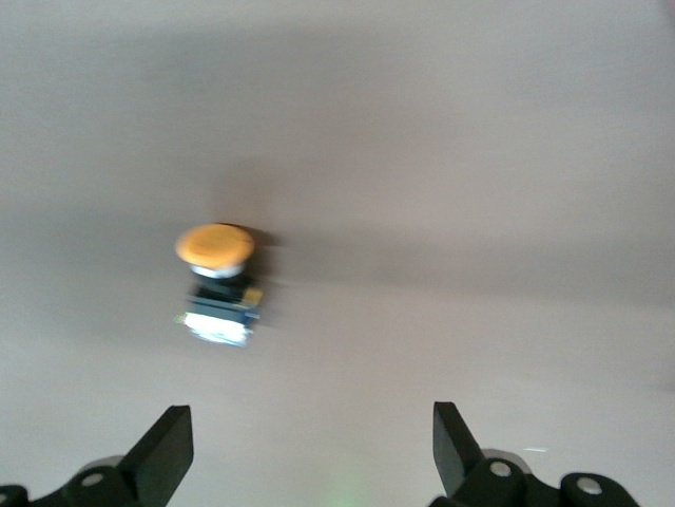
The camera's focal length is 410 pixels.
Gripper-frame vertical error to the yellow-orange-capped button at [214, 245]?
The gripper should go 0.063 m up.
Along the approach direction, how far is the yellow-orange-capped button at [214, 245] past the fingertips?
The yellow-orange-capped button at [214, 245]: 0.082 m.
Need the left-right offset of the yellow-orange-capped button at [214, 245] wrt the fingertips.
I'd say 0.064 m left.
